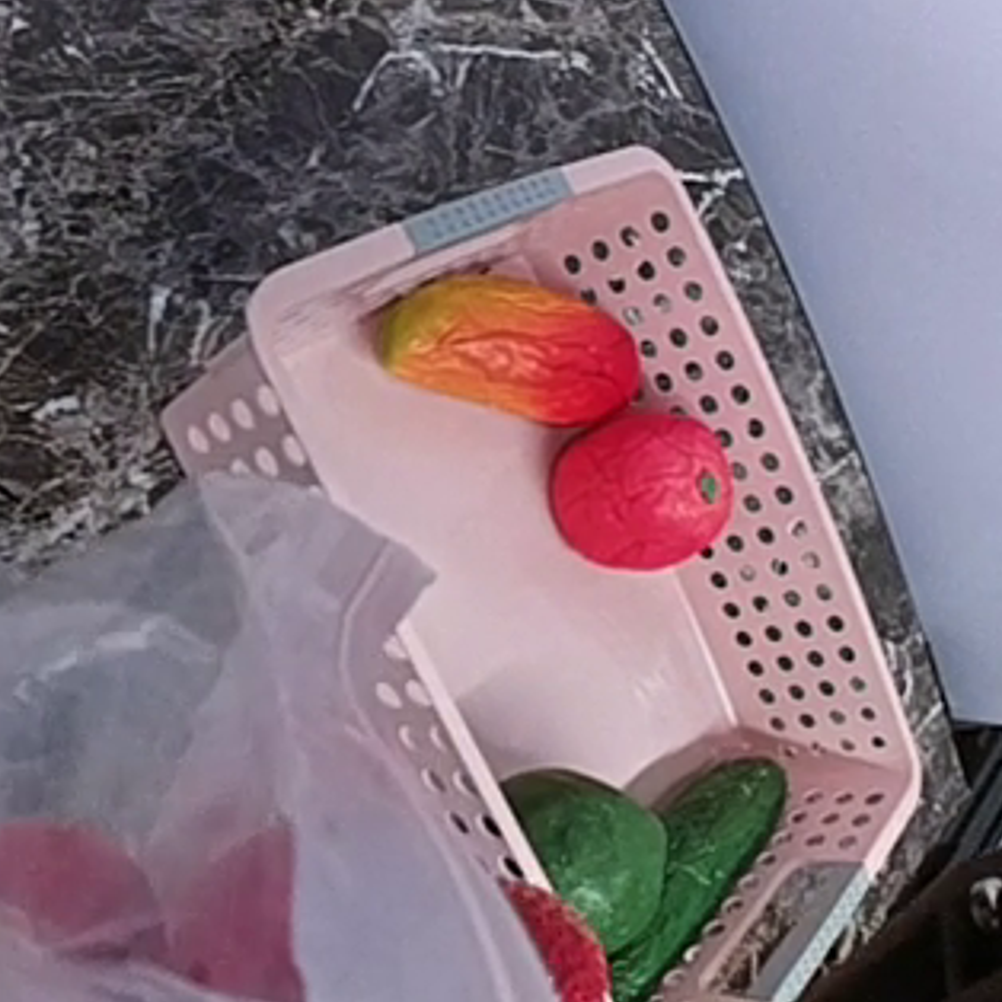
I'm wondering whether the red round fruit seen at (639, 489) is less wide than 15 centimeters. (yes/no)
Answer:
yes
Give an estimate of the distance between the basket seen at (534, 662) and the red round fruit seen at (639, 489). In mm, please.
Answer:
around 78 millimeters
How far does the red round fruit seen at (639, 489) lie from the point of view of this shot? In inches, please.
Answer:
around 15.7 inches
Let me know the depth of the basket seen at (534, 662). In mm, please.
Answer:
around 417 millimeters
